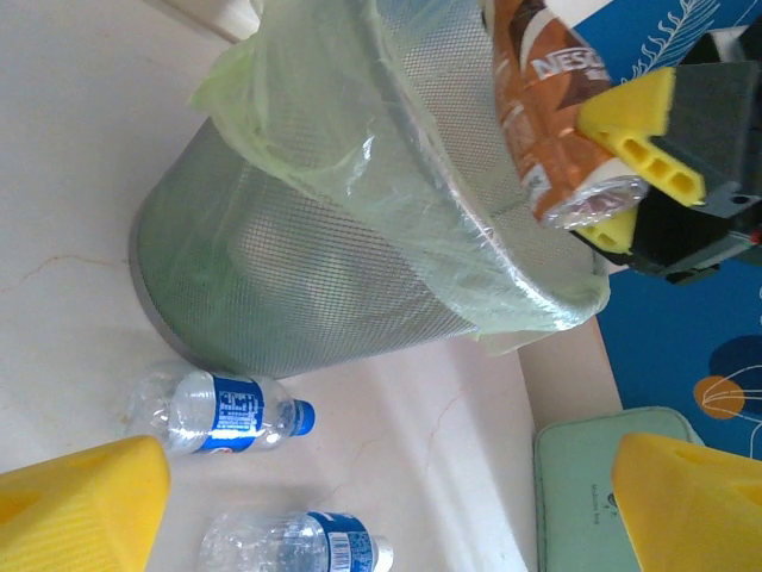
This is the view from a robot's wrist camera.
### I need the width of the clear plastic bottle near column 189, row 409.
Side to side, the width of the clear plastic bottle near column 189, row 409 is about 50 millimeters.

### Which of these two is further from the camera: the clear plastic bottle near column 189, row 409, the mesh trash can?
Comparing how far the clear plastic bottle near column 189, row 409 and the mesh trash can are from the camera, the farther is the clear plastic bottle.

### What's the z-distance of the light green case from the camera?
Seen from the camera, the light green case lies at a depth of 631 millimeters.

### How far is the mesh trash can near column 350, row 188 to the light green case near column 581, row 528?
The mesh trash can near column 350, row 188 and the light green case near column 581, row 528 sit about 640 millimeters from each other.

